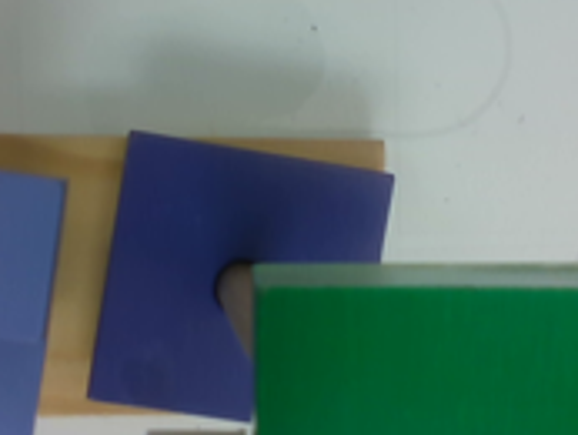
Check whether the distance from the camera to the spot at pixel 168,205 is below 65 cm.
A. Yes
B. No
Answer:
A
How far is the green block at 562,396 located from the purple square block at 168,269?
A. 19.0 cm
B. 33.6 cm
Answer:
A
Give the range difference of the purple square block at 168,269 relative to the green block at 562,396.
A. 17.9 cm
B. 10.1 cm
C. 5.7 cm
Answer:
A
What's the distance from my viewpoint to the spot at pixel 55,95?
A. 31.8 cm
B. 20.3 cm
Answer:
A
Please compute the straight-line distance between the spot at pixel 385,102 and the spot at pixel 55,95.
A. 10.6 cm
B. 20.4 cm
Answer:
A
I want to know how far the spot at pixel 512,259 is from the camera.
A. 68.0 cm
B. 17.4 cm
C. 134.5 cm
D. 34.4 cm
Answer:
D
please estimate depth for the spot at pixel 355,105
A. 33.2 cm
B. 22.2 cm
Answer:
A
